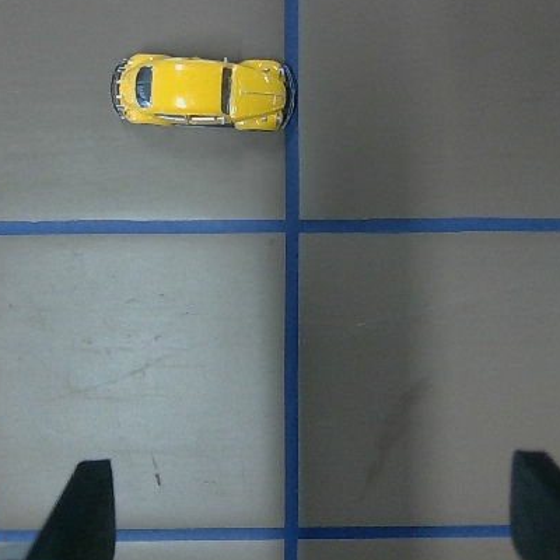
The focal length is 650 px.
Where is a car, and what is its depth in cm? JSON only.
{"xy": [164, 90], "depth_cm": 43.2}
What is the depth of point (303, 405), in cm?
49.3
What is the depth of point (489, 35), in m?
0.464
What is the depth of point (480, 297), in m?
0.485
